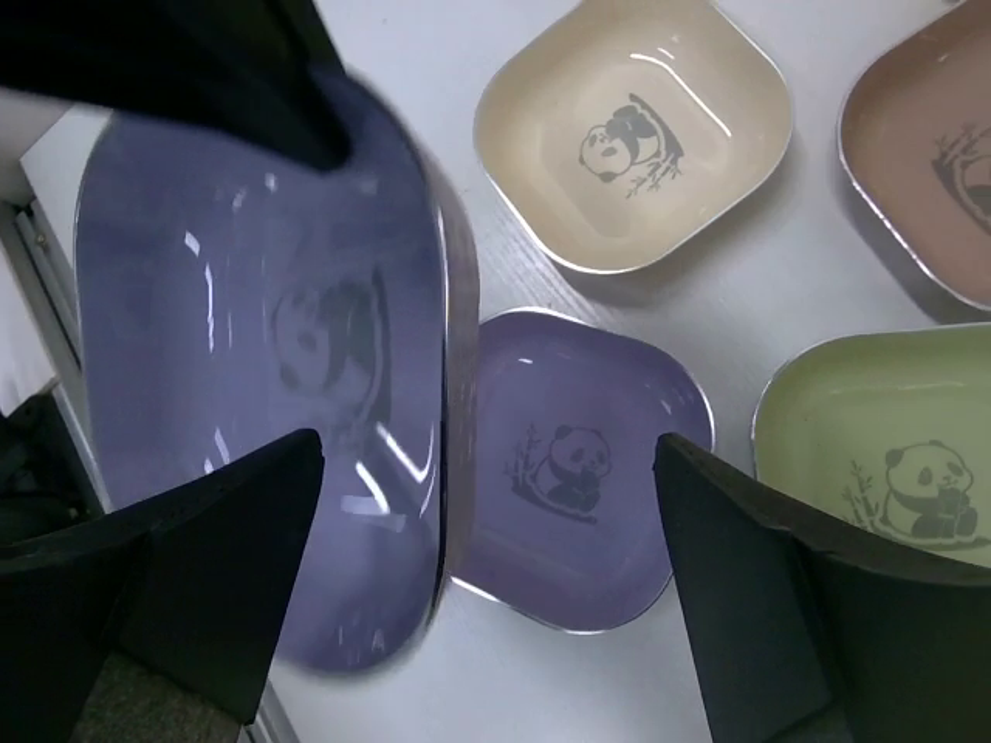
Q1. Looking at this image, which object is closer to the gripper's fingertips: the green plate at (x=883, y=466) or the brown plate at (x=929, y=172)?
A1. the green plate

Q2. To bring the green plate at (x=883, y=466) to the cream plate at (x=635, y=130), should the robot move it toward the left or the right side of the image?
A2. left

